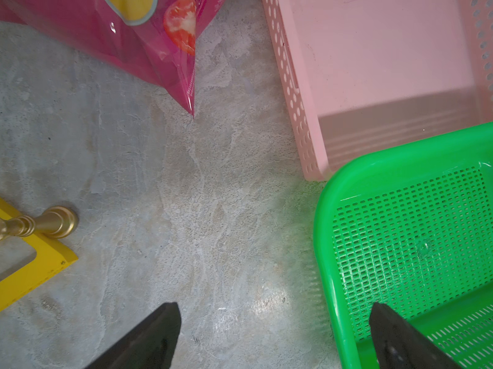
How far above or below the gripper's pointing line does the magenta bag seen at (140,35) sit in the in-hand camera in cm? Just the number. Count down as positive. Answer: -11.5
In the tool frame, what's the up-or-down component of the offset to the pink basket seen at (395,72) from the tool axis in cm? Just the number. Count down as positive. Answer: -9.7
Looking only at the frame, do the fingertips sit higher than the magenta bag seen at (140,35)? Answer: no
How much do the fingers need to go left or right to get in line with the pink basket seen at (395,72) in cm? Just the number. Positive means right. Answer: +17.0
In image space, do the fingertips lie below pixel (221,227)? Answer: yes
